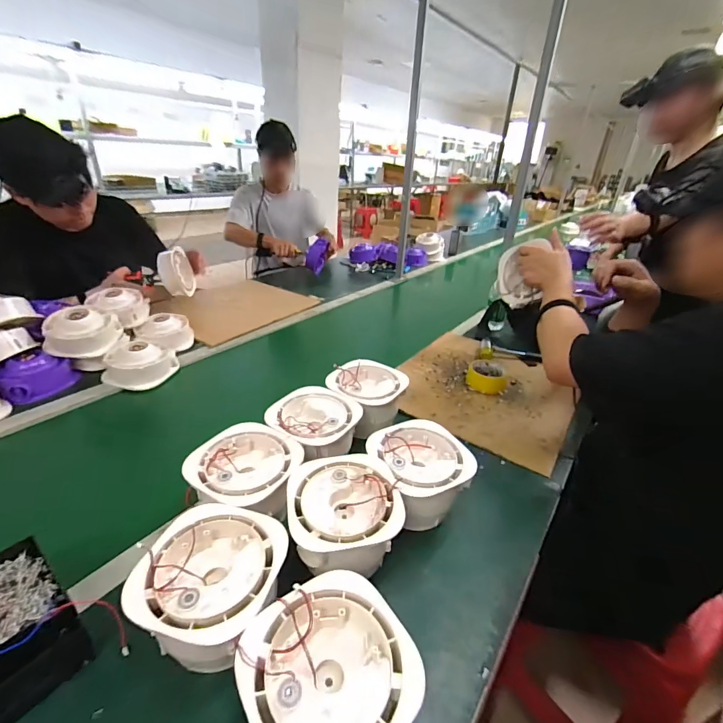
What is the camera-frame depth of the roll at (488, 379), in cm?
90.6
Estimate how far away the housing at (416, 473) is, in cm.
56.9
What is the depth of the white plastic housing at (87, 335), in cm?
85.8
